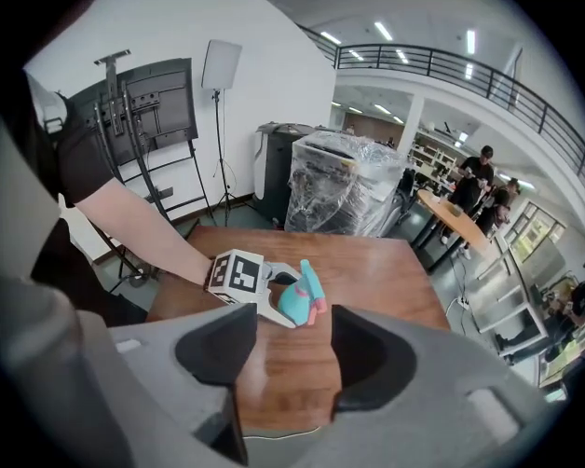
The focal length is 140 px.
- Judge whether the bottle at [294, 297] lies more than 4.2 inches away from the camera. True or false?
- true
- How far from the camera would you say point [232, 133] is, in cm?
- around 118.6 centimetres
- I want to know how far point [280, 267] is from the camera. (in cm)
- around 30.2 centimetres
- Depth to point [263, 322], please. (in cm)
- around 31.4 centimetres
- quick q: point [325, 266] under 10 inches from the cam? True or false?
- false
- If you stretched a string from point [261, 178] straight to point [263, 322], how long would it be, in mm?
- around 1417 millimetres
